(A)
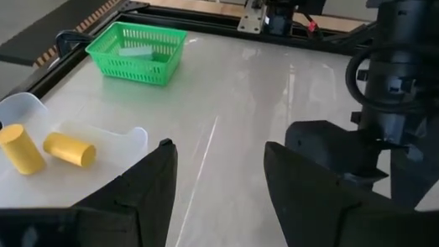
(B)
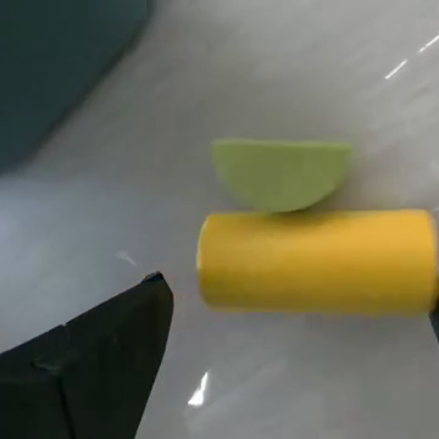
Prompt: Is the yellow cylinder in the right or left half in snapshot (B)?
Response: right

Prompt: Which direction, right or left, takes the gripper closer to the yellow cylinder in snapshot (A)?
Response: left

